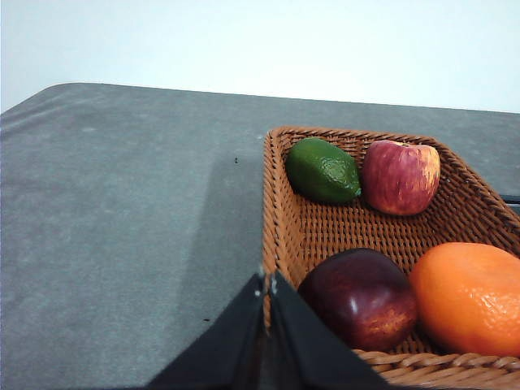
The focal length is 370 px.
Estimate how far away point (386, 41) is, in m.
0.660
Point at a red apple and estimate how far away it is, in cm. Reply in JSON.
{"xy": [401, 172], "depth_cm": 32.9}
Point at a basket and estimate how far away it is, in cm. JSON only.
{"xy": [305, 231], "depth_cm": 33.5}
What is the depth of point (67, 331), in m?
0.240
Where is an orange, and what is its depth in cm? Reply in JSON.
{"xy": [465, 282], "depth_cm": 21.2}
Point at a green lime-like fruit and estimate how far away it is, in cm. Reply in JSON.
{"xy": [322, 171], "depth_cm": 34.9}
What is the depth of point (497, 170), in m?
0.506
